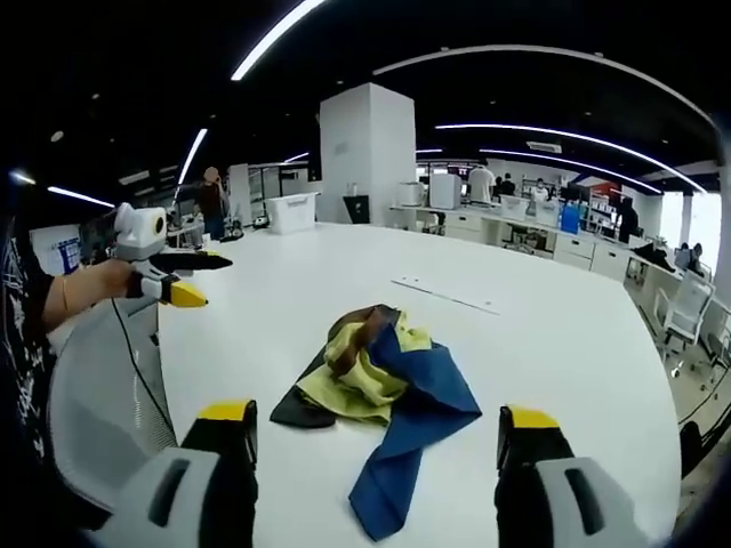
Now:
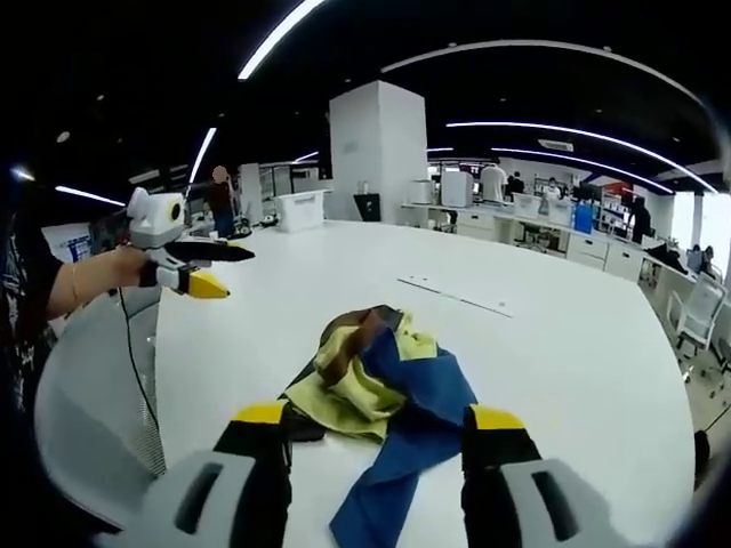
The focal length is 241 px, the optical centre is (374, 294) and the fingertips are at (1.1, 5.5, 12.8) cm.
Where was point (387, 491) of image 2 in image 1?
[396, 466]
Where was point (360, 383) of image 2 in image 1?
[366, 372]
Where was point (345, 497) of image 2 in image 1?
[360, 472]
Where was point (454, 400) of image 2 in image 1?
[449, 385]
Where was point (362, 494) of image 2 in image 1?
[374, 469]
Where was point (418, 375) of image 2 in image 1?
[417, 364]
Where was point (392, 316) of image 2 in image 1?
[391, 314]
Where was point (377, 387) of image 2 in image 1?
[382, 376]
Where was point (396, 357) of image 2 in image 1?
[398, 349]
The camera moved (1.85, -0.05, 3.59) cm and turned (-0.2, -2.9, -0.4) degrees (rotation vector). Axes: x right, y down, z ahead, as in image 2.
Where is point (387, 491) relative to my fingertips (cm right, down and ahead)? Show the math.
Match in image 1: (396, 466)
Lens distortion: too large to triangulate
Depth by eye ≈ 15.1 cm
Right of the camera ≈ 1.1 cm
Down from the camera ≈ 16.5 cm
From the fingertips = (right, down, depth) − fingertips = (1.1, 16.5, 15.1) − (1.1, 5.5, 12.8) = (0.0, 11.0, 2.3) cm
Between the fingers? no
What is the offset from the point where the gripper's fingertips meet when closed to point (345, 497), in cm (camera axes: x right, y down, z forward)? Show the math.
Match in image 1: (360, 472)
Lens distortion: too large to triangulate
Depth by eye ≈ 15.2 cm
Right of the camera ≈ -2.5 cm
Down from the camera ≈ 17.5 cm
From the fingertips = (right, down, depth) − fingertips = (-2.5, 17.5, 15.2) − (1.1, 5.5, 12.8) = (-3.6, 12.0, 2.4) cm
Between the fingers? no
